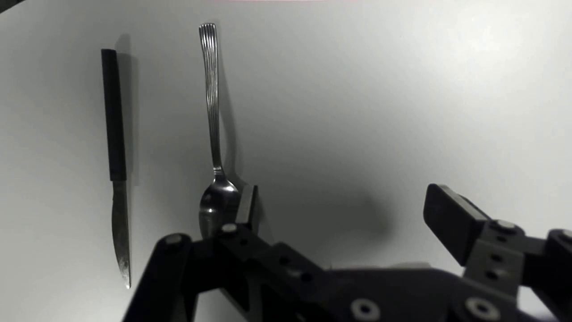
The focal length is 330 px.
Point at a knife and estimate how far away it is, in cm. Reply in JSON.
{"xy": [115, 120], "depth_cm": 27.7}
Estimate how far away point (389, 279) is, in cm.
8.7
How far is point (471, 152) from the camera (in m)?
0.23
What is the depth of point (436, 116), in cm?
22.6
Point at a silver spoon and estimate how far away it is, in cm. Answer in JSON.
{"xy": [212, 98], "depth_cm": 26.0}
